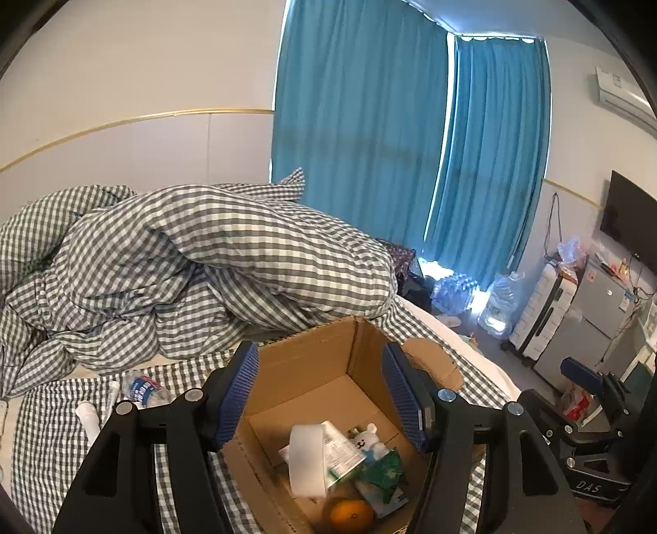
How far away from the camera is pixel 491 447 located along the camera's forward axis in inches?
2.39

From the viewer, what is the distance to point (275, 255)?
0.356m

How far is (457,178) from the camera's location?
6.139 ft

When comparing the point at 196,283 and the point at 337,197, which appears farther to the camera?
the point at 337,197

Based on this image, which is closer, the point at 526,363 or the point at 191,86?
the point at 191,86

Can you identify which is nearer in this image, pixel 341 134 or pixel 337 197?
pixel 341 134

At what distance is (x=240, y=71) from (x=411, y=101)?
4.214 ft

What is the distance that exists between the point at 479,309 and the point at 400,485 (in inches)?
75.95

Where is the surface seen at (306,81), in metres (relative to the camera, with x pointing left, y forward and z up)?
(0.070, 1.103, 1.130)

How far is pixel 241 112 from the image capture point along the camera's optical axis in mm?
1018

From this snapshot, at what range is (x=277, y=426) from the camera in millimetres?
366

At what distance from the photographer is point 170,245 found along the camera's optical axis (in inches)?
14.72

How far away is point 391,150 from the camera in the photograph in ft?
5.406

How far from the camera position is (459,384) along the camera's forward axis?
27.6 cm

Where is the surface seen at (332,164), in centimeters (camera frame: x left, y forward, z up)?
(-8.4, 148.3, 74.0)

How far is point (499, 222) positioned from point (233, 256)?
2.106m

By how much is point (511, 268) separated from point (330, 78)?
73.46 inches

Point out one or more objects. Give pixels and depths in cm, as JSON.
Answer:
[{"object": "cardboard box", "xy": [312, 366], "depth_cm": 40.3}]
